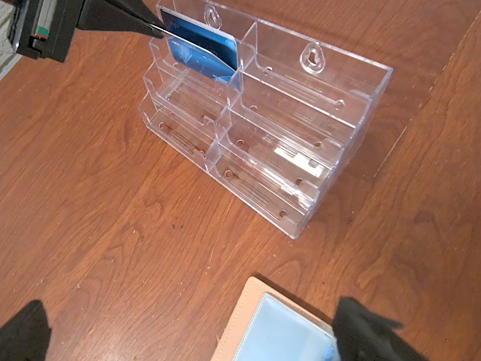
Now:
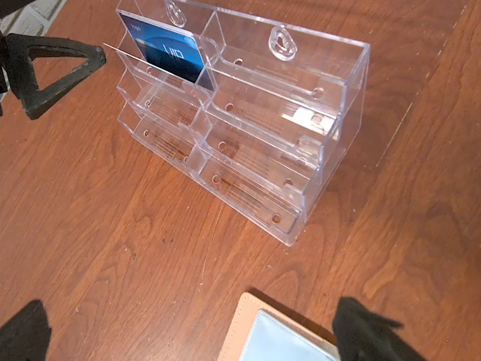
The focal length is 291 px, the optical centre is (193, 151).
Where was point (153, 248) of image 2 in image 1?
[162, 232]
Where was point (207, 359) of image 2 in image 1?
[210, 337]
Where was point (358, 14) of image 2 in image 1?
[365, 46]
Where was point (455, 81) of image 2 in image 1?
[442, 113]
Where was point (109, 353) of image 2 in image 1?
[110, 328]
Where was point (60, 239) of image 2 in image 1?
[62, 217]
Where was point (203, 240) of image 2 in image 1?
[212, 228]
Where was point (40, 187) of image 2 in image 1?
[43, 165]
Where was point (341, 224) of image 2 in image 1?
[341, 222]
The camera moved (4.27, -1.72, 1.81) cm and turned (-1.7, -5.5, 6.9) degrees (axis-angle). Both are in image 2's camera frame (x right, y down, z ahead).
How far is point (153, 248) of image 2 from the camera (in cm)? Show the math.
Same point in image 1: (162, 232)
Lens distortion: small, but non-square pixels can throw off triangulation
Depth ≈ 27.1 cm
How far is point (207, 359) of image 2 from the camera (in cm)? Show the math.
Same point in image 1: (210, 337)
Lens distortion: small, but non-square pixels can throw off triangulation
Depth ≈ 22.0 cm
